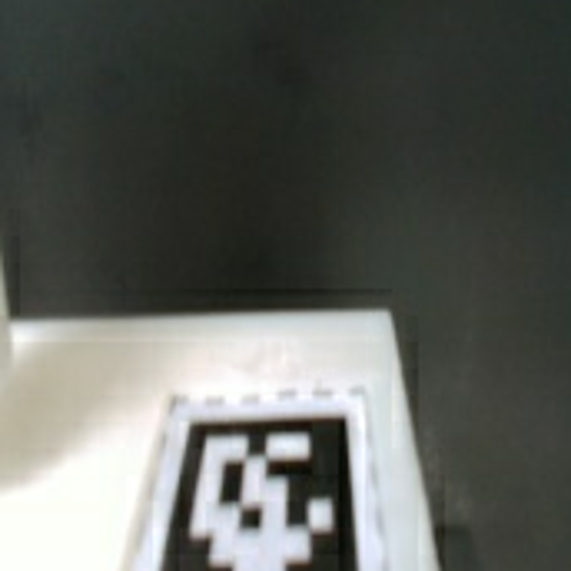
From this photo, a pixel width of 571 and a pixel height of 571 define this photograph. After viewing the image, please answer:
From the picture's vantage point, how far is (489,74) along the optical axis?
12.8 cm

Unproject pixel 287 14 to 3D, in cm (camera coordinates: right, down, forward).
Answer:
(0.0, -3.7, 12.8)

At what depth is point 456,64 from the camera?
0.420 ft

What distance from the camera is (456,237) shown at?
138 millimetres

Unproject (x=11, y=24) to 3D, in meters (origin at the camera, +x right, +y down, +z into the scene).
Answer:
(-0.067, -0.036, 0.134)

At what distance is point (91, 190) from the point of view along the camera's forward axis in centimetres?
14.3

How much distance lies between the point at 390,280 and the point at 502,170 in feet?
0.109

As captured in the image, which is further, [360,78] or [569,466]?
[569,466]

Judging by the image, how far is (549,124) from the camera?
0.129 metres

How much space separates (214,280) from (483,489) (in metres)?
0.088

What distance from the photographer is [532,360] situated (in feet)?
0.475

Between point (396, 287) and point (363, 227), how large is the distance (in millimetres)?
14

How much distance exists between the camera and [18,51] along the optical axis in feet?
0.445

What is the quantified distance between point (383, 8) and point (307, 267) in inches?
1.69

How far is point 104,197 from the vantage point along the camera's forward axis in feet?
0.470

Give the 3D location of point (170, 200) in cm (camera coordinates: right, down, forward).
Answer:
(-3.0, -1.3, 14.2)

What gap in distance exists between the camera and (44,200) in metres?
0.145

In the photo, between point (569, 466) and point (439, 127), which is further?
point (569, 466)

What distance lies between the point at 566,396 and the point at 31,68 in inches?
6.01

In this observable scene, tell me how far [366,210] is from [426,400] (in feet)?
0.123
